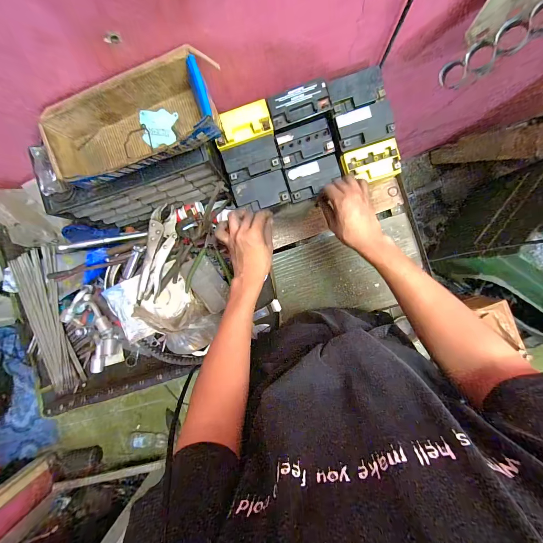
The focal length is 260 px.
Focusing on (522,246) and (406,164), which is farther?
(406,164)

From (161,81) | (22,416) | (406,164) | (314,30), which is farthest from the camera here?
(22,416)

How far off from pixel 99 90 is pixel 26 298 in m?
0.541

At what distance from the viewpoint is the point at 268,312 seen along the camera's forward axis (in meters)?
0.626

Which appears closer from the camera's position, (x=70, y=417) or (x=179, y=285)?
(x=179, y=285)

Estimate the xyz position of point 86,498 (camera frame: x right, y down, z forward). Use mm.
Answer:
(-873, 1073, 1247)

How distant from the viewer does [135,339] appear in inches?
22.02

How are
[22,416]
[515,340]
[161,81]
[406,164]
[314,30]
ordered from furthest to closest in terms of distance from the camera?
[22,416] > [406,164] > [515,340] > [314,30] > [161,81]

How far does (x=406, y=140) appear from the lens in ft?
3.579

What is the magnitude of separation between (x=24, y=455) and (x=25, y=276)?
4.813ft

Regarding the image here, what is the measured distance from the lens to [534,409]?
0.259m

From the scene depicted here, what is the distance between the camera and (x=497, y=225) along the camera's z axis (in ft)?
2.957

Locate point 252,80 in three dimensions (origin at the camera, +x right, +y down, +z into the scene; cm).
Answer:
(-3.7, -36.4, 50.3)

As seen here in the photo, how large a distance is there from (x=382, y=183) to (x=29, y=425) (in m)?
2.047

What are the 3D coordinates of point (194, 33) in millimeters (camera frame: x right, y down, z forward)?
(-119, -368, 408)

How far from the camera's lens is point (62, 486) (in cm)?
134.0

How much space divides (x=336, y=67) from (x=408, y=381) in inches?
22.32

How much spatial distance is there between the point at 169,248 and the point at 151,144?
0.671 ft

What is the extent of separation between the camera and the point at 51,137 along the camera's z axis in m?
0.395

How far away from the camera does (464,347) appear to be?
337 millimetres

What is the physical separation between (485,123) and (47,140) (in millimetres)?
1405

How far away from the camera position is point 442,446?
213 millimetres

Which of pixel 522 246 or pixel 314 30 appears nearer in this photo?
pixel 314 30
